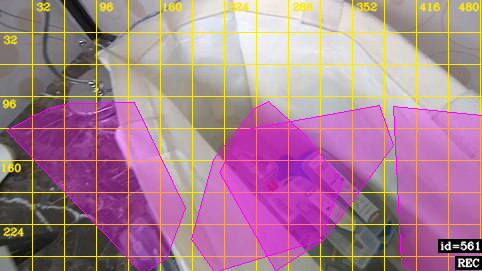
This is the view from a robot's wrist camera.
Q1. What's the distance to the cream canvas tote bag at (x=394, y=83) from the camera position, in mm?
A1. ~222 millimetres

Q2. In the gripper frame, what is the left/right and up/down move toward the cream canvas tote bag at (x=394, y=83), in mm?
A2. right 111 millimetres; up 16 millimetres

